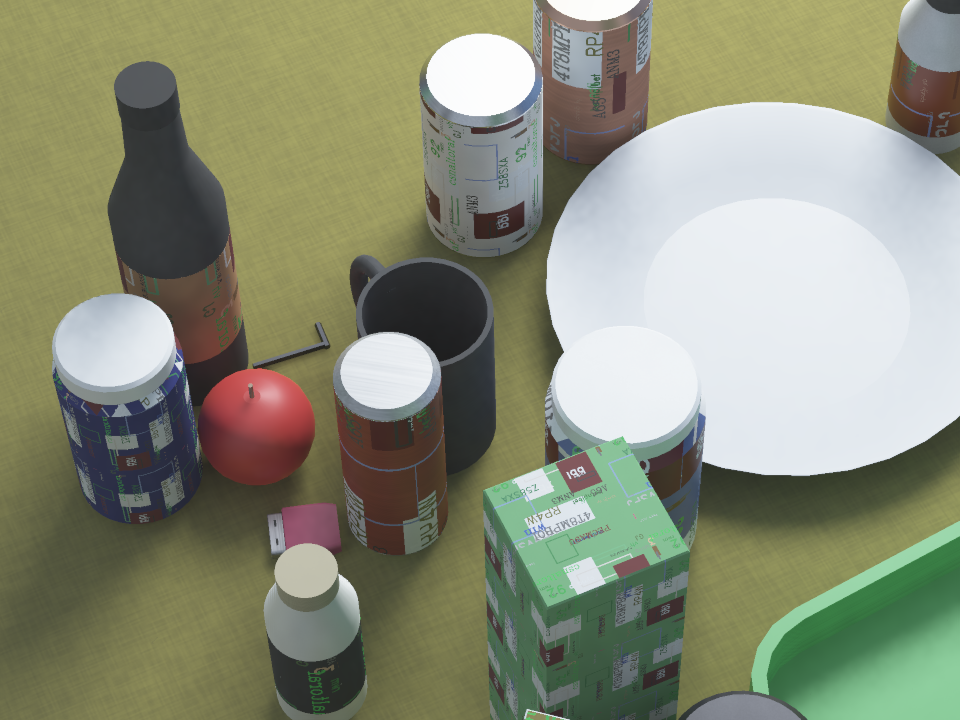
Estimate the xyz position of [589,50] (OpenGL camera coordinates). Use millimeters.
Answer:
(60, 169, -1516)

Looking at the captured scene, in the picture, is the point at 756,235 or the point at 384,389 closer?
the point at 384,389

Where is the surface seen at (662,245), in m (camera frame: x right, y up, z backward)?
(0.103, 0.064, -1.561)

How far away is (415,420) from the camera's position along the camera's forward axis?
4.434 ft

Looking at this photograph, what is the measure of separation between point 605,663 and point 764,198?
414 mm

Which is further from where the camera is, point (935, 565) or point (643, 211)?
point (643, 211)

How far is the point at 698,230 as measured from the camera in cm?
156.7

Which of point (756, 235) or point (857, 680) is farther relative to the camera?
point (756, 235)

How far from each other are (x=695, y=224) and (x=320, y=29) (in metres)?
0.267

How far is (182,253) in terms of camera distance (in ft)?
4.593

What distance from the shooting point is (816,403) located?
1498mm

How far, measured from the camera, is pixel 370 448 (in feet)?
4.485

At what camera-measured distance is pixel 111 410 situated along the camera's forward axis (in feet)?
4.517

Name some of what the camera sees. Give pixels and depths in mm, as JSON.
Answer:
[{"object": "bottle", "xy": [175, 230], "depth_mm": 1390}, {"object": "can", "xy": [482, 144], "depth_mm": 1477}]

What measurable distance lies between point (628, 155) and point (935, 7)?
7.49 inches

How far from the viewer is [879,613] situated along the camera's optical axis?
56.03 inches

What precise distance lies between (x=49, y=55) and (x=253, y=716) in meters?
0.466

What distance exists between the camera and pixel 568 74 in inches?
60.49
